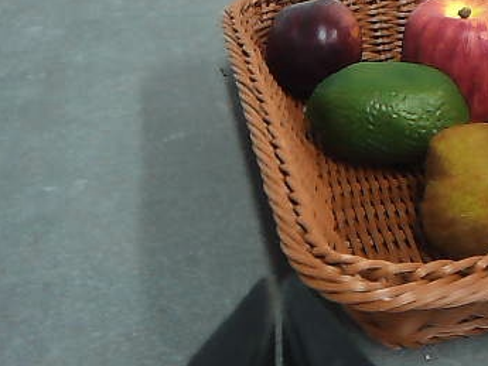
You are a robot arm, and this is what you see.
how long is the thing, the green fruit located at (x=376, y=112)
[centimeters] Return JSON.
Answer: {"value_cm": 8.4}
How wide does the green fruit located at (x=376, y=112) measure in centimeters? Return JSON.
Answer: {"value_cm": 5.3}
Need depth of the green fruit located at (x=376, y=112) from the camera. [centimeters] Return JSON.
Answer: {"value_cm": 31.8}
